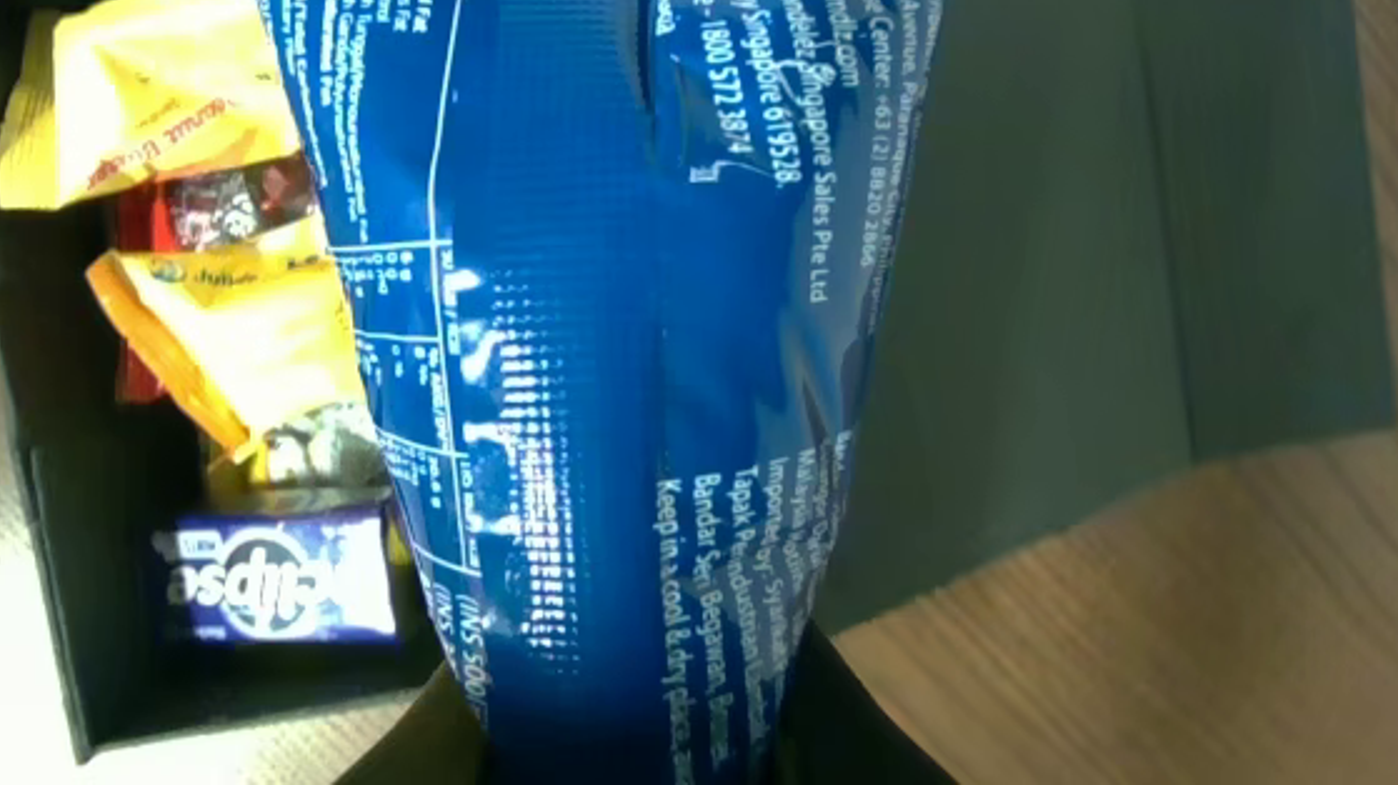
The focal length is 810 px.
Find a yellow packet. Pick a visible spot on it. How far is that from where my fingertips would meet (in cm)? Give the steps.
Where the fingertips would meet: pixel (626, 629), depth: about 9.5 cm
Yellow packet: pixel (148, 93), depth: about 20.0 cm
Forward = object depth - fingertip depth = 20.0 - 9.5 = 10.5 cm
Right of the fingertips: about -11.8 cm
Down from the fingertips: about -9.4 cm
Straight-line distance = sqrt(forward^2 + right^2 + down^2) = sqrt(10.5^2 + (-11.8)^2 + (-9.4)^2) = 18.4 cm
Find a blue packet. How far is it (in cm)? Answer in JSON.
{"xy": [603, 68], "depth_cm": 5.4}
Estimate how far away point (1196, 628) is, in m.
0.29
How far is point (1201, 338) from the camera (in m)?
0.29
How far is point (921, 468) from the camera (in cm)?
28.5
